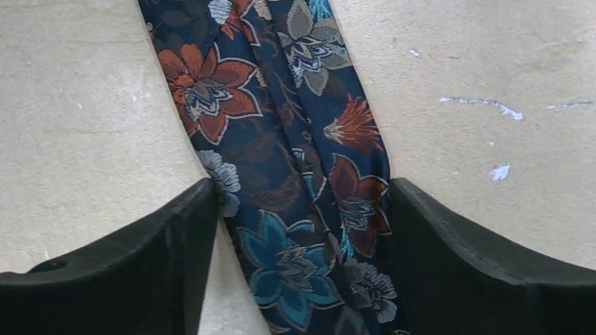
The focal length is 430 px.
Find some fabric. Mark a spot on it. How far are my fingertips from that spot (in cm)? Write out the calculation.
Where the fingertips would meet: pixel (303, 186), depth ≈ 15.0 cm
Fabric: pixel (249, 45), depth ≈ 14.4 cm
Ahead = object depth − fingertip depth = 14.4 − 15.0 = -0.6 cm
Right of the fingertips ≈ -1.8 cm
Down from the fingertips ≈ -4.8 cm
Total distance = √(ahead² + right² + down²) = √((-0.6)² + (-1.8)² + (-4.8)²) = 5.2 cm
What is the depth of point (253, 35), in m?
0.144
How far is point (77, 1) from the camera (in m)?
0.151
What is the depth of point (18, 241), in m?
0.155
